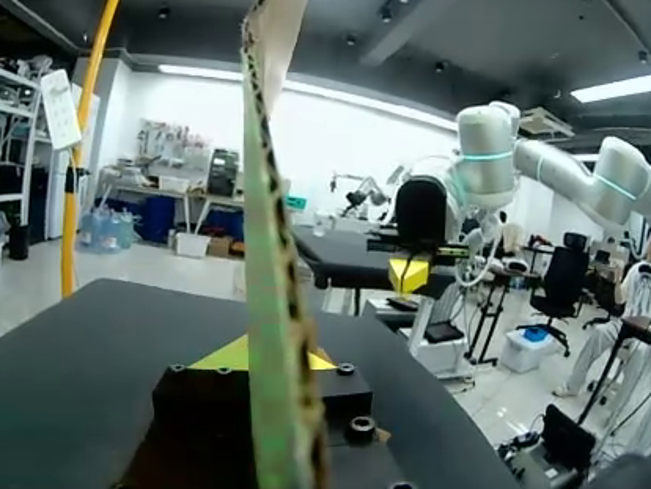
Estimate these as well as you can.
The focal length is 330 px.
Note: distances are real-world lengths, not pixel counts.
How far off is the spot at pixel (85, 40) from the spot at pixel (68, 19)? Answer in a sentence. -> A string stretched from the spot at pixel (68, 19) to the spot at pixel (85, 40) would measure 62 centimeters.
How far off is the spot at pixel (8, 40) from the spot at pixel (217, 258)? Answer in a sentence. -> A string stretched from the spot at pixel (217, 258) to the spot at pixel (8, 40) would measure 408 centimeters.
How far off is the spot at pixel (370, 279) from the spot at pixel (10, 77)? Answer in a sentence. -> A string stretched from the spot at pixel (10, 77) to the spot at pixel (370, 279) would measure 333 centimeters.
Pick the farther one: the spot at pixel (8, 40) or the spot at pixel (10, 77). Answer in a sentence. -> Ranking the spot at pixel (8, 40) and the spot at pixel (10, 77) by depth, the farther comes out as the spot at pixel (8, 40).
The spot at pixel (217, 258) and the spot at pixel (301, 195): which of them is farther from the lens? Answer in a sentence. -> Of the spot at pixel (217, 258) and the spot at pixel (301, 195), the camera is farther from the spot at pixel (301, 195).
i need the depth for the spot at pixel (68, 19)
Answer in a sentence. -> The distance from the camera to the spot at pixel (68, 19) comes out to 251 centimeters.
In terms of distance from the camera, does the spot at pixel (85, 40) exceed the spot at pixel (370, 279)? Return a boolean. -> True
